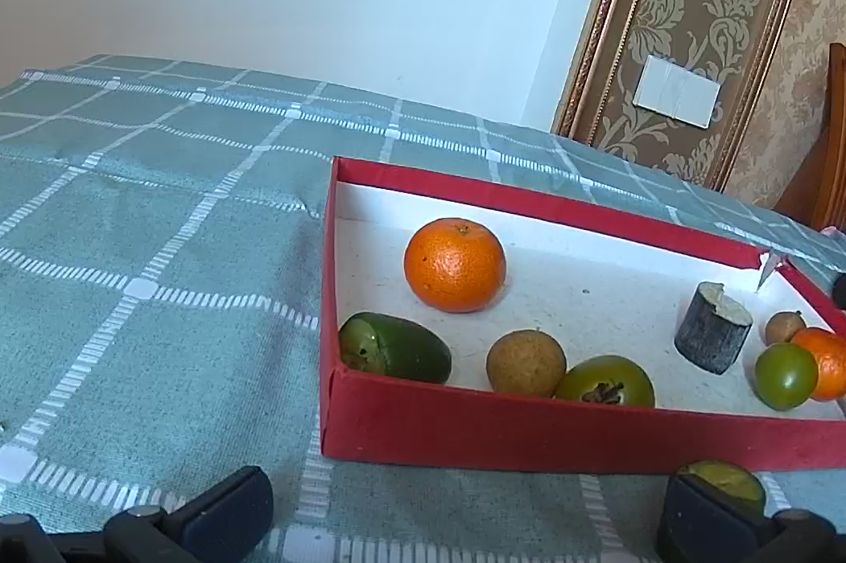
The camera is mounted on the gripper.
<question>If this photo were turned upside down, which would then appear lower in it: the green tomato at 784,369 or the orange at 453,264?</question>
<answer>the orange</answer>
<question>To slide the green tomato at 784,369 toward the centre of the photo, which side of it should you push on, right or left?</question>
<answer>right</answer>
<question>After rotating the picture a whole turn, is the orange at 453,264 on the left or right of the green tomato at 784,369?</question>
<answer>left</answer>
